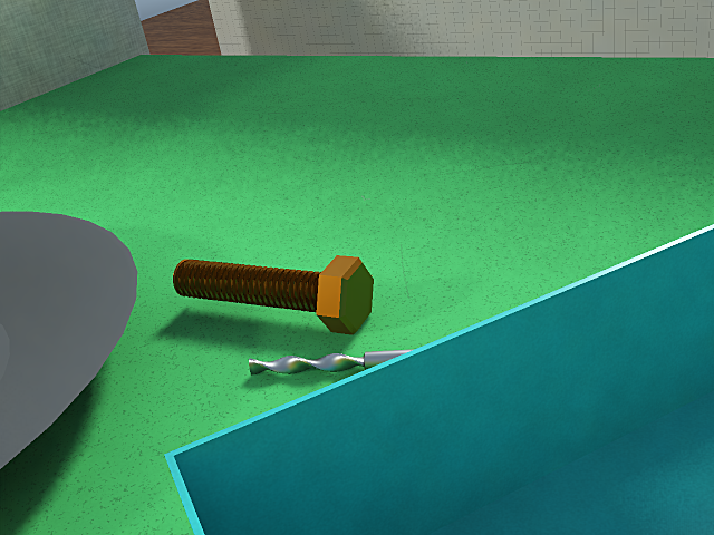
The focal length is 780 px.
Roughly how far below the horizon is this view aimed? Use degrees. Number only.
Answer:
29
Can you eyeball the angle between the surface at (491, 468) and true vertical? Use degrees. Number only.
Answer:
0
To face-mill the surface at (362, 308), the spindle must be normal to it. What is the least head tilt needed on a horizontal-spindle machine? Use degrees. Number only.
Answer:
0
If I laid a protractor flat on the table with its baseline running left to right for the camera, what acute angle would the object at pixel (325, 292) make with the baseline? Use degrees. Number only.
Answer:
25
